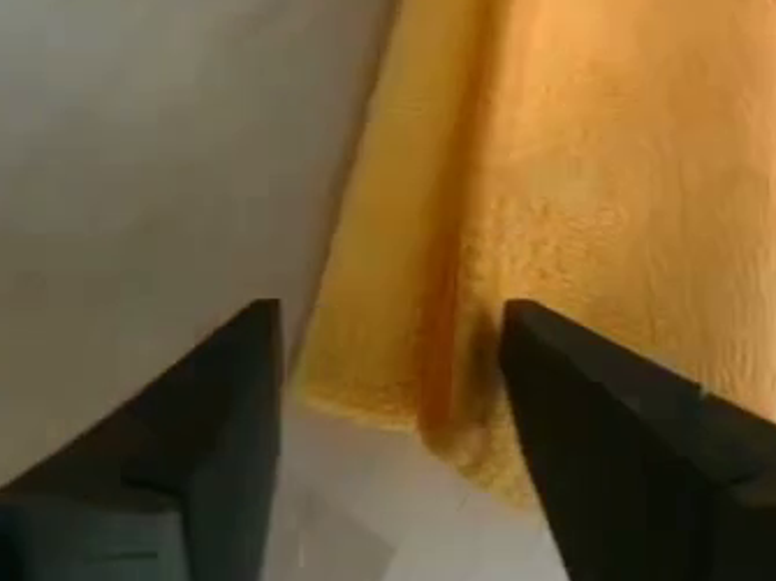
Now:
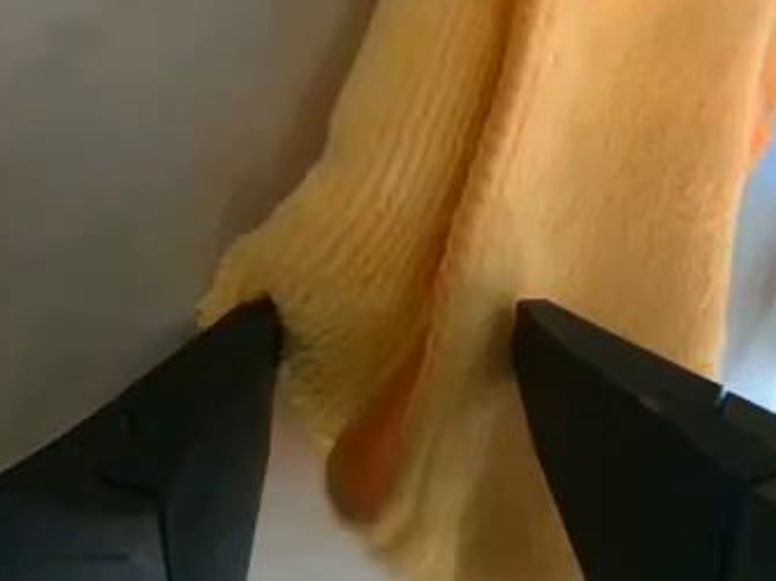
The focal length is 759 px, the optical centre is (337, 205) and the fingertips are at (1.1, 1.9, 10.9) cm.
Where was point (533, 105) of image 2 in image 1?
[528, 83]
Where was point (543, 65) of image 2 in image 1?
[531, 50]
